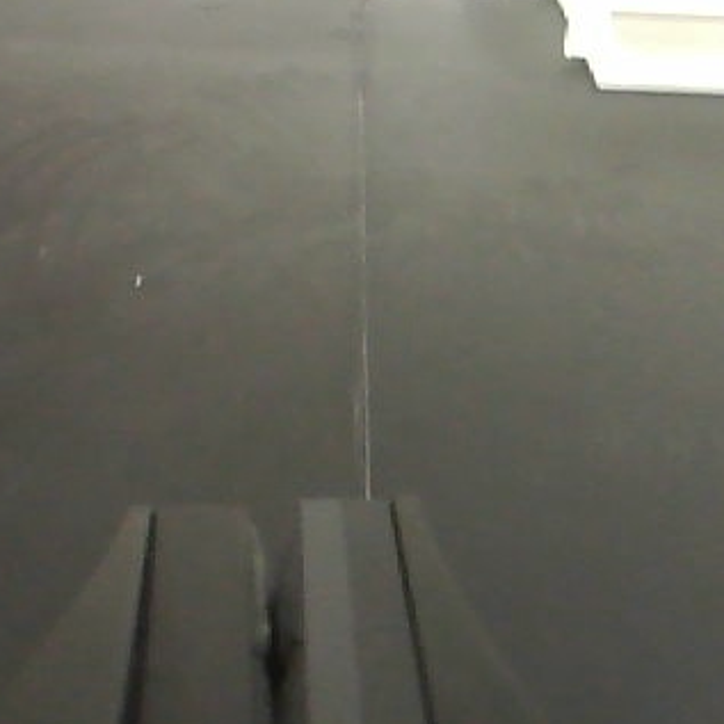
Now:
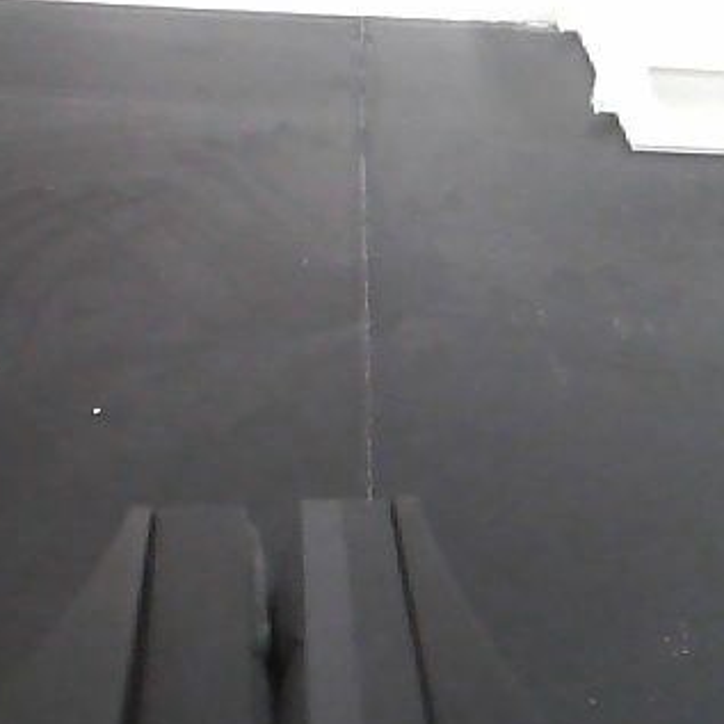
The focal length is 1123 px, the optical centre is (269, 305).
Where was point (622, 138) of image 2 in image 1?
[590, 79]
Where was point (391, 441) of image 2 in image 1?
[382, 302]
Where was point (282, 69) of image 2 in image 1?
[289, 24]
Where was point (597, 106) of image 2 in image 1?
[568, 52]
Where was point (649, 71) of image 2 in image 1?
[612, 16]
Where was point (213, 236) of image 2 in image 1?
[231, 154]
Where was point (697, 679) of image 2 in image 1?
[621, 460]
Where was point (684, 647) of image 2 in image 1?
[612, 440]
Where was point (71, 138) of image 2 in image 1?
[104, 78]
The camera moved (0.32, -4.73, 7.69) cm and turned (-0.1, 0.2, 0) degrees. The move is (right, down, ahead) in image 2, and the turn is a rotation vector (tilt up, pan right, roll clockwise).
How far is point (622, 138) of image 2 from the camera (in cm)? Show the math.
Match in image 1: (590, 79)
Lens distortion: small
Corrected for the turn = (590, 79) rotated by (0.1, -0.2, 0) degrees = (586, 77)
Shift in y = 77 - 138 = -61 px
Pixels from centre = 77 - 305 = -228 px
Depth = (focal length * move down - pixels from centre * move ahead) / shift = (1123 * (-4.73) - (-228) * 7.69) / (-61) = (-5311.79 - (-1753.32)) / (-61) = -3558.47 / (-61) = 58.3 cm
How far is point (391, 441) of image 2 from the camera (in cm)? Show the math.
Match in image 1: (382, 302)
Lens distortion: small
Corrected for the turn = (382, 302) rotated by (0.1, -0.2, 0) degrees = (378, 300)
Shift in y = 300 - 441 = -141 px
Pixels from centre = 300 - 305 = -5 px
Depth = (focal length * move down - pixels from centre * move ahead) / shift = (1123 * (-4.73) - (-5) * 7.69) / (-141) = (-5311.79 - (-38.45)) / (-141) = -5273.34 / (-141) = 37.4 cm
